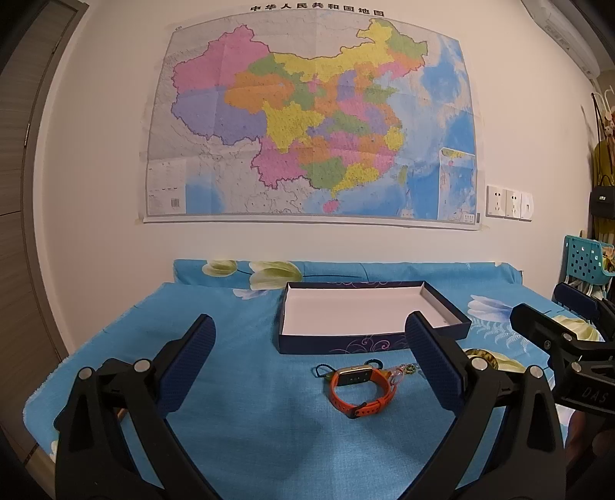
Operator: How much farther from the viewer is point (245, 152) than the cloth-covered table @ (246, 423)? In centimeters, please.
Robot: Along the optical axis, point (245, 152) is offset behind the cloth-covered table @ (246, 423) by 33.0 centimetres.
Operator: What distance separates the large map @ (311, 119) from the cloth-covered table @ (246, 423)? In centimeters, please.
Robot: Measured in 3D, the distance from the large map @ (311, 119) to the cloth-covered table @ (246, 423) is 56.3 centimetres.
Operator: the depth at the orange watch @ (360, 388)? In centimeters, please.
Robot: The depth at the orange watch @ (360, 388) is 23.2 centimetres.
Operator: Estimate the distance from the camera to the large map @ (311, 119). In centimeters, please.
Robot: In camera coordinates, the large map @ (311, 119) has a depth of 48.7 centimetres.
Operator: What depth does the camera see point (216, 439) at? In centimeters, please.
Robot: From the viewpoint of this photo, point (216, 439) is 15.0 centimetres away.
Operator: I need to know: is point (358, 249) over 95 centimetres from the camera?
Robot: no
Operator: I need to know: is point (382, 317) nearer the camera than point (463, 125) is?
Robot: yes
